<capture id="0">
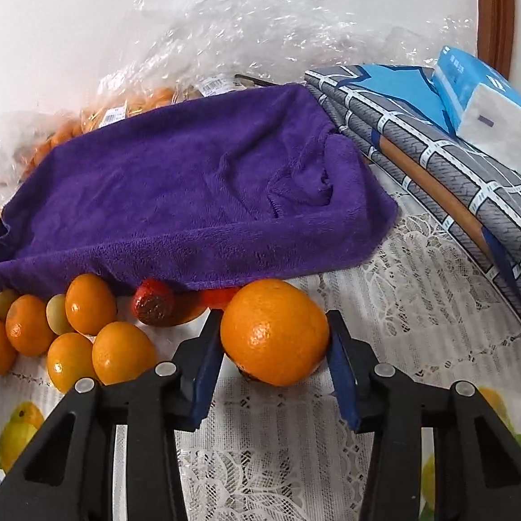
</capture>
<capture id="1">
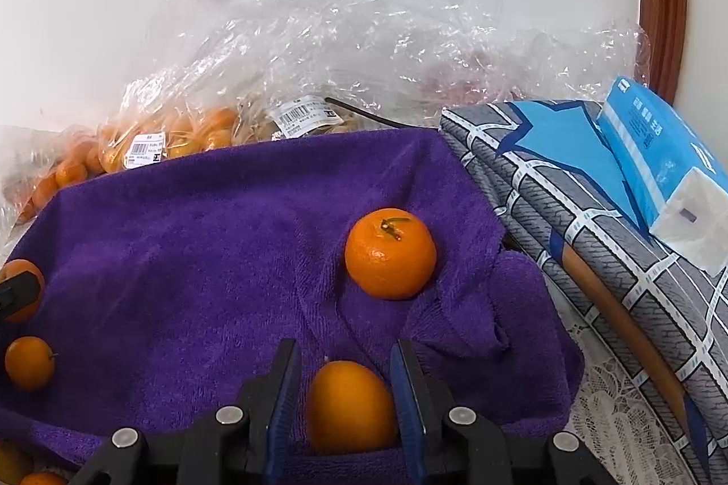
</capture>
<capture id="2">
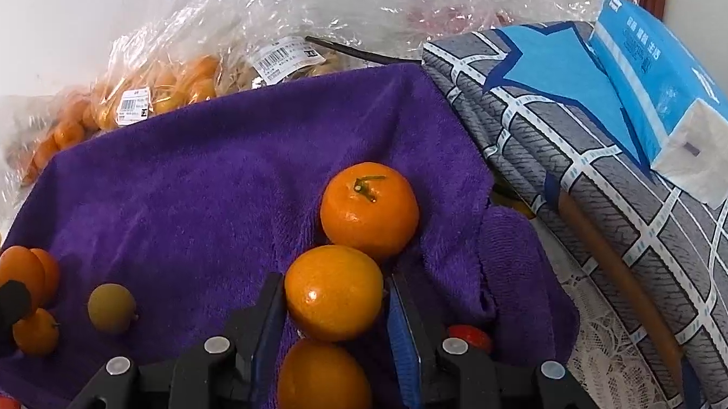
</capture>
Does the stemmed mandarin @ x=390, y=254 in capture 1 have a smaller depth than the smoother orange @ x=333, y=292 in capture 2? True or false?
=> False
